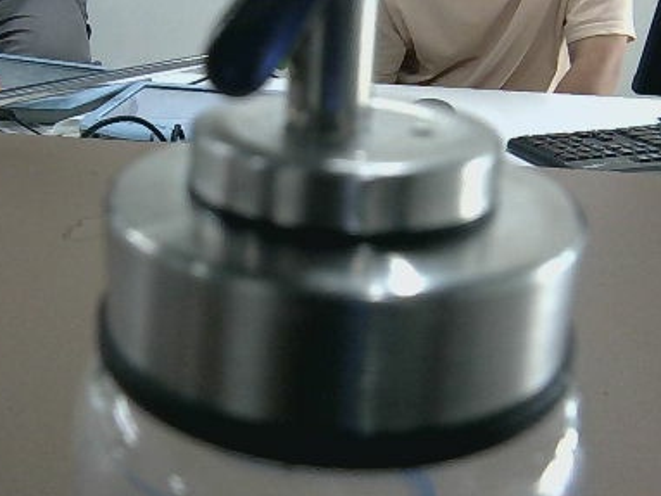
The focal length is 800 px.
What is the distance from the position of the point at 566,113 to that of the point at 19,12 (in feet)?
3.21

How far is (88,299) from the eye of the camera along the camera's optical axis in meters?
0.39

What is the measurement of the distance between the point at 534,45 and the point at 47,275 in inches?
44.75

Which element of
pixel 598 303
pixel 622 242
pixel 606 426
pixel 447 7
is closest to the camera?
pixel 606 426

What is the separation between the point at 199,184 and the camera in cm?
32.3

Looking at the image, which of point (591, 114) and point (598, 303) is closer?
point (598, 303)

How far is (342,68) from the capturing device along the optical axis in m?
0.28

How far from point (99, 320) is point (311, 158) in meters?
0.14

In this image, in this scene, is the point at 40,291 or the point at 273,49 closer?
the point at 273,49

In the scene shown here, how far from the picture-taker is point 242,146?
0.30 m

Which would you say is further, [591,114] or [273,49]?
[591,114]

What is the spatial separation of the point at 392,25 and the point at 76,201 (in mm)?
1024

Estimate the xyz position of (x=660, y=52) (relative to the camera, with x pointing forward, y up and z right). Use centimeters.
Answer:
(68.9, 16.6, 27.9)

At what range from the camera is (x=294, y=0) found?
0.25m

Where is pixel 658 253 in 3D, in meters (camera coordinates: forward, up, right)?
(0.492, -0.003, 0.196)

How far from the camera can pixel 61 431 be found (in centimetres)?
30.2

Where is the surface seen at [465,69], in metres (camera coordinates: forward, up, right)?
(1.404, 0.312, 0.235)

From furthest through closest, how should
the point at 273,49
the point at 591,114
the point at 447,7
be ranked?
the point at 447,7 > the point at 591,114 > the point at 273,49

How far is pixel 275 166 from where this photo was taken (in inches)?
11.28

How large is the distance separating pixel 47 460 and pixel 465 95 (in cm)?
104.3

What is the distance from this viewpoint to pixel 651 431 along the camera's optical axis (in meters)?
0.33

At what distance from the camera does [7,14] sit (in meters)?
1.43

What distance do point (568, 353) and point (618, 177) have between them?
28.9cm
